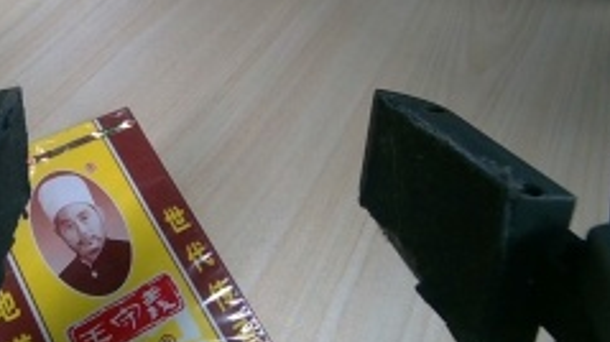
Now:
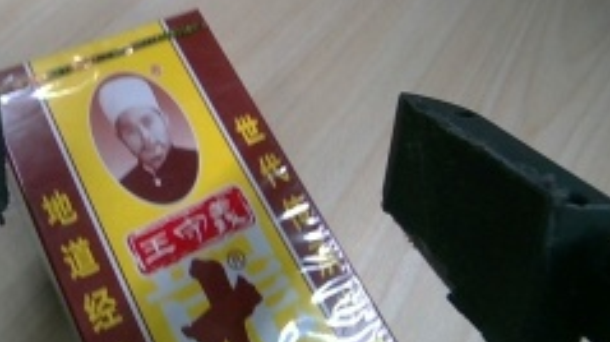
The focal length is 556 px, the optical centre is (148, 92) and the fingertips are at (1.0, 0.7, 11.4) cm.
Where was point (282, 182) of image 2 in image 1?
[207, 266]
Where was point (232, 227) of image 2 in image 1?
[164, 313]
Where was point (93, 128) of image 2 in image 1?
[33, 227]
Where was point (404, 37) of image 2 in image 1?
[315, 118]
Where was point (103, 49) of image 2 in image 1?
[41, 149]
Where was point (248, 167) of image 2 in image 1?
[176, 254]
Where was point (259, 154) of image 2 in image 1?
[185, 241]
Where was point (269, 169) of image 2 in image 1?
[195, 255]
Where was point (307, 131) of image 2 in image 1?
[231, 211]
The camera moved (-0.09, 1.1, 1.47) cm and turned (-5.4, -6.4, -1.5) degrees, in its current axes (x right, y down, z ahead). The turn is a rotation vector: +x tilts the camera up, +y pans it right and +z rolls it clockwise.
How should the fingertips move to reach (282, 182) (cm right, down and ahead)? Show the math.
In image 1: (207, 266)
Lens distortion: small
With the camera's turn undone = (207, 266) rotated by (5.4, 6.4, 1.5) degrees = (265, 215)
Shift in y = 215 - 182 = 33 px
Pixels from centre = 215 - 92 = 123 px
Depth = (focal length * move down - pixels from centre * move ahead) / shift = (556 * 1.1 - 123 * 1.47) / 33 = (611.6 - 180.81) / 33 = 430.79 / 33 = 13.1 cm
Right of the camera = (x - centre x) * depth / focal length = (282 - 148) * 13.1 / 556 = 3.2 cm
Down from the camera = (y - centre y) * depth / focal length = (182 - 92) * 13.1 / 556 = 2.1 cm
From the fingertips = (right, down, depth) - fingertips = (3.2, 2.1, 13.1) - (1.0, 0.7, 11.4) = (2.2, 1.4, 1.7) cm
Between the fingers? no
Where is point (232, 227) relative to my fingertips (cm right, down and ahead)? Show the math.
In image 1: (164, 313)
Lens distortion: small
With the camera's turn undone = (164, 313) rotated by (5.4, 6.4, 1.5) degrees = (220, 257)
Shift in y = 257 - 227 = 30 px
Pixels from centre = 257 - 92 = 165 px
Depth = (focal length * move down - pixels from centre * move ahead) / shift = (556 * 1.1 - 165 * 1.47) / 30 = (611.6 - 242.55) / 30 = 369.05 / 30 = 12.3 cm
Right of the camera = (x - centre x) * depth / focal length = (232 - 148) * 12.3 / 556 = 1.9 cm
Down from the camera = (y - centre y) * depth / focal length = (227 - 92) * 12.3 / 556 = 3.0 cm
From the fingertips = (right, down, depth) - fingertips = (1.9, 3.0, 12.3) - (1.0, 0.7, 11.4) = (0.9, 2.3, 0.9) cm
Between the fingers? no
